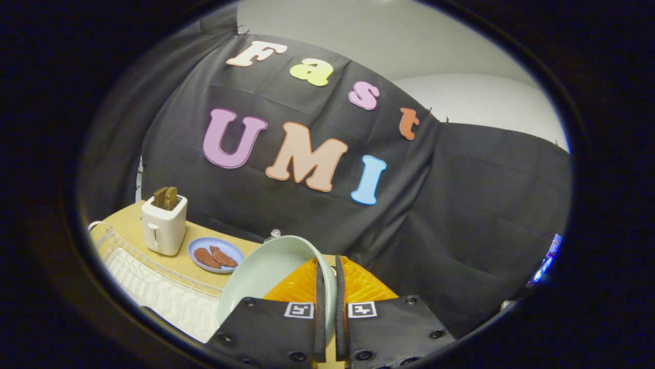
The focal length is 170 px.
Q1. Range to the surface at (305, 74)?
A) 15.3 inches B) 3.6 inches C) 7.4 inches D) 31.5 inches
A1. D

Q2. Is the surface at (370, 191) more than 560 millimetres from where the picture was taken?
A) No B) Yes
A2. B

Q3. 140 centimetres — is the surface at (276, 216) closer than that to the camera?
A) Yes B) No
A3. A

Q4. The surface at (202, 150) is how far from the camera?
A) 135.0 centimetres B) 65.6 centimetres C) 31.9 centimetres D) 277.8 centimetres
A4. B

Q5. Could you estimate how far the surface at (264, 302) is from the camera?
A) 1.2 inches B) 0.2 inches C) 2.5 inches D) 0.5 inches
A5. C

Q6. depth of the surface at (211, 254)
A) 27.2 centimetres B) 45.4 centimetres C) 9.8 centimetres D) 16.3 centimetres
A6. B

